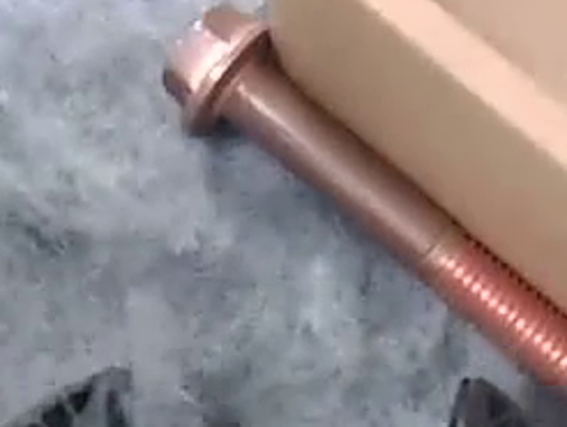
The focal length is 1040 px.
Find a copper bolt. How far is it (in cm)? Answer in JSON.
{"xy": [386, 206], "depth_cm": 14.6}
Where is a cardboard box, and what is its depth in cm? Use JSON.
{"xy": [547, 183], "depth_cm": 11.8}
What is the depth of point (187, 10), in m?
0.17
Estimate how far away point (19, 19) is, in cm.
16.7
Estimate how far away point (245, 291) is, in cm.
15.0
